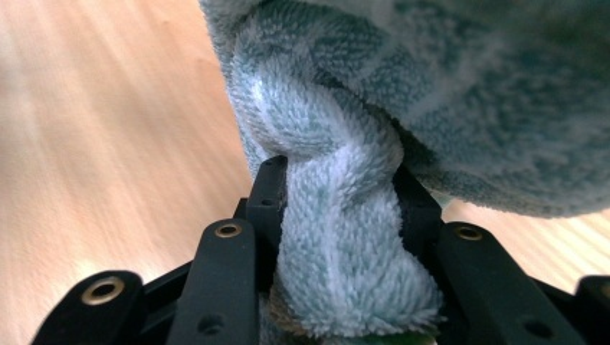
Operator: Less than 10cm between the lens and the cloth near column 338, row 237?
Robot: Yes.
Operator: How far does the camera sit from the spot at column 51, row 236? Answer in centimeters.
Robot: 14.3cm.
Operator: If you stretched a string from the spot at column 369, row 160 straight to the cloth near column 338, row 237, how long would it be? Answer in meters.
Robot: 0.018m.
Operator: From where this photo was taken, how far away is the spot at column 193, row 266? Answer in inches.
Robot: 2.4in.
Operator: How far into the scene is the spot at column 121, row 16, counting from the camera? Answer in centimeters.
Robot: 24.8cm.
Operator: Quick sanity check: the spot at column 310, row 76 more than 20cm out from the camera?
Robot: No.
